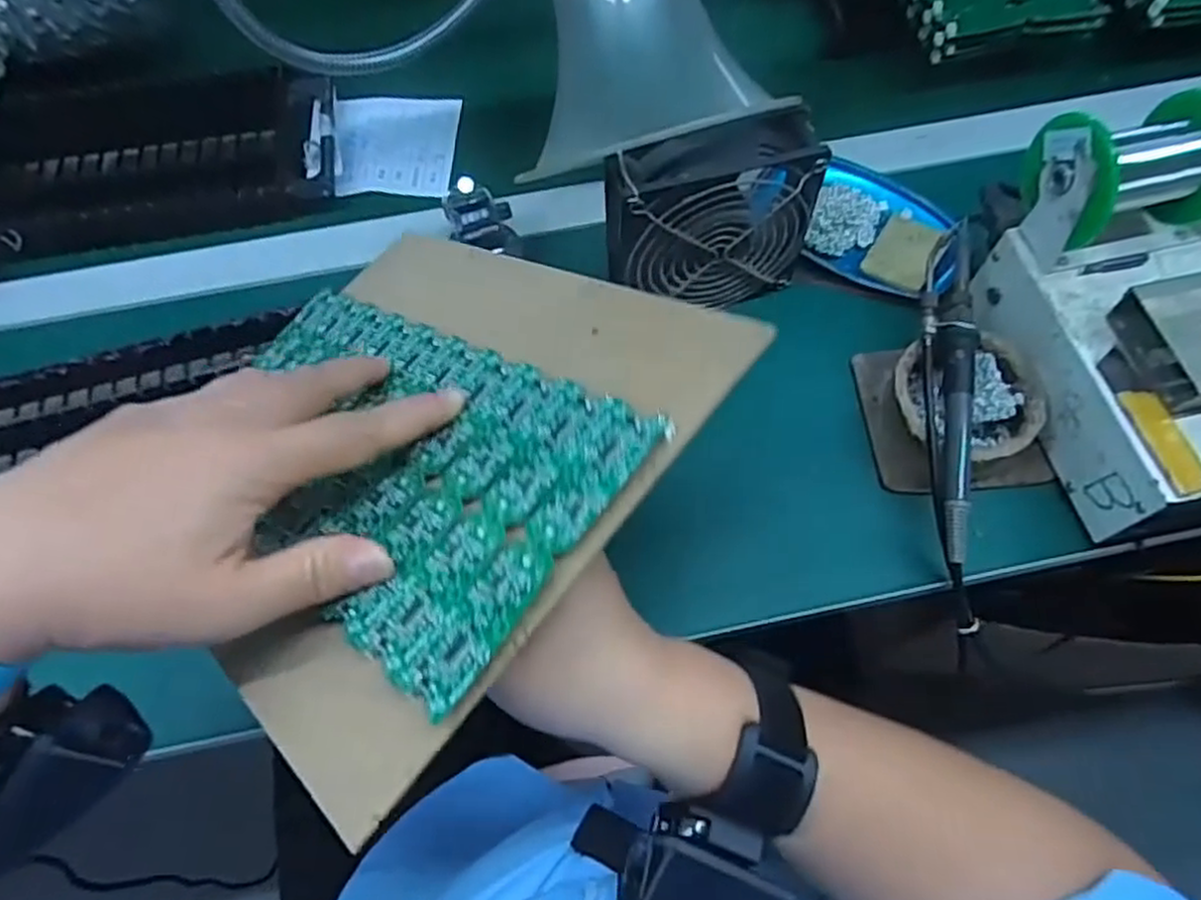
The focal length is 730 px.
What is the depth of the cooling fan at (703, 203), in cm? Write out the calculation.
Edge pixels: (604, 162), (829, 162)
True size across the view ≈ 13.6 cm
Size in pixels = 829 - 604 = 225 px
Distance from the camera = focal length · true size / size in pixels = 730 · 13.6 / 225 = 44.1 cm
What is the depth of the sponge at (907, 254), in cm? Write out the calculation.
Edge pixels: (914, 220), (886, 284)
True size across the view ≈ 4.8 cm
Size in pixels = √((914 - 886)² + (284 - 220)²) = 70 px
Distance from the camera = focal length · true size / size in pixels = 730 · 4.8 / 70 = 50.1 cm
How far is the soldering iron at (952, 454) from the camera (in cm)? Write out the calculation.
Edge pixels: (959, 223), (959, 637)
True size across the view ≈ 23.7 cm
Size in pixels = 637 - 223 = 414 px
Distance from the camera = focal length · true size / size in pixels = 730 · 23.7 / 414 = 41.8 cm
